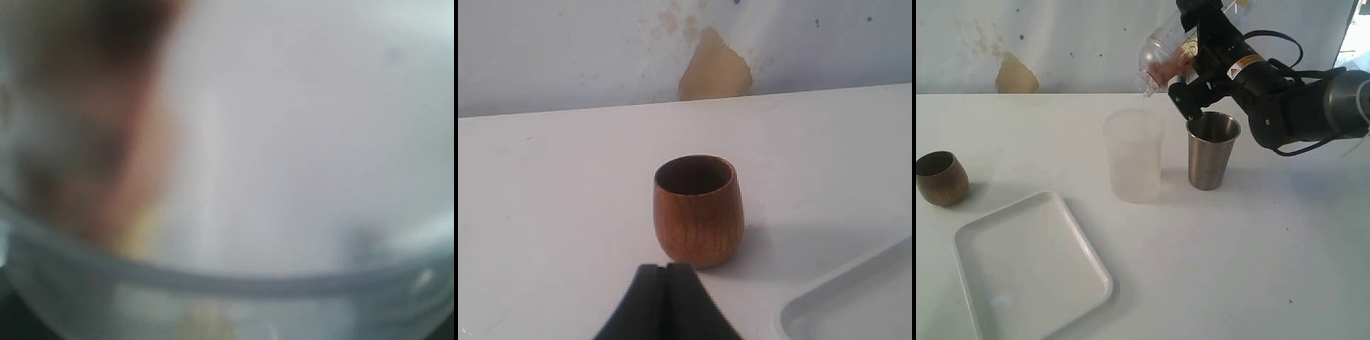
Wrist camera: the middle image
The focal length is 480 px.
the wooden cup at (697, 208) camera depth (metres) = 0.359
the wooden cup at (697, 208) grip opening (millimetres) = 72
